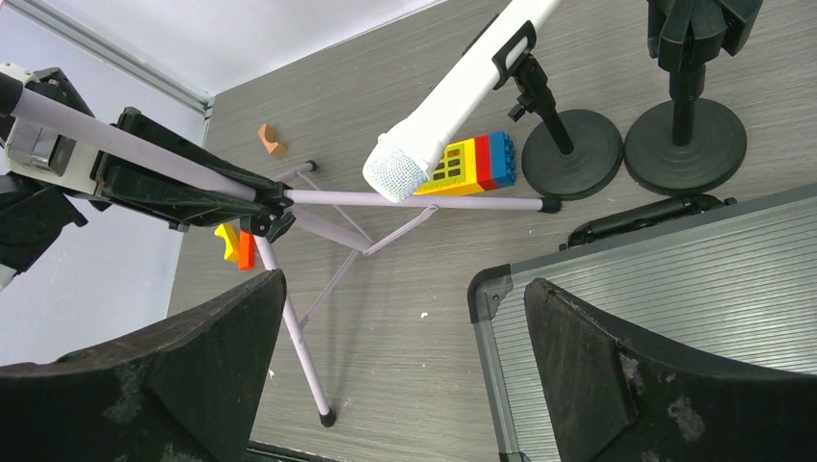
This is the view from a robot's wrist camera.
Of the black round-based holder at 571,151 and the white microphone, the one the claw is nearest to is the white microphone.
